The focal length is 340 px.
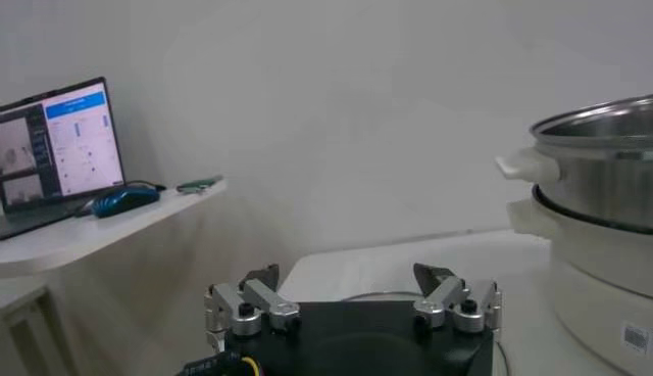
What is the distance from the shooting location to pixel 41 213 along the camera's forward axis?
0.71 meters

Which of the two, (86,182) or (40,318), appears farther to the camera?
(40,318)

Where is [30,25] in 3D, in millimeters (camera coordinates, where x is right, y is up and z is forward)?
(-743, 411, 826)

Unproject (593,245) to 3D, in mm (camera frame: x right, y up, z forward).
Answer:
(232, -48, 292)

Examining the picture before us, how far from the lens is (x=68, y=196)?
785 mm

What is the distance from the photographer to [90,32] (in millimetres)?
790

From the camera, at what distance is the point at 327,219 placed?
0.74 meters

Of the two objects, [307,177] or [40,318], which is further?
[40,318]

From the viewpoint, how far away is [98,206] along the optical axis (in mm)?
509

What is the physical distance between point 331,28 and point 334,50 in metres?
0.04

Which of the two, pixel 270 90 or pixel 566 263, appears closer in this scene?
pixel 566 263

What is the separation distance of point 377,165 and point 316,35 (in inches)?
11.17

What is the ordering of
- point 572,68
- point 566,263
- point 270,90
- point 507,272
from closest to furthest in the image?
point 566,263
point 507,272
point 572,68
point 270,90

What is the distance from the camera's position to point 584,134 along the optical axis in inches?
16.40

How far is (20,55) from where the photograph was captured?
0.86 meters

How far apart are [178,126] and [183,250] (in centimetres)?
31.7

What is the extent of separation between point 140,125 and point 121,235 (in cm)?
49.0

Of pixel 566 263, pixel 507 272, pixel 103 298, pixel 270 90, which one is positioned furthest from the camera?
pixel 103 298

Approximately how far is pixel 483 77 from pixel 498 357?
1.535 ft

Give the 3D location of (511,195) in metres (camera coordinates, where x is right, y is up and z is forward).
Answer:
(0.349, -0.009, 0.638)

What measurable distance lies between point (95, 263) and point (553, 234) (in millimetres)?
1108

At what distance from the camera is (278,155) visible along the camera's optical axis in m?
0.74

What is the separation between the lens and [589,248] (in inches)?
11.68
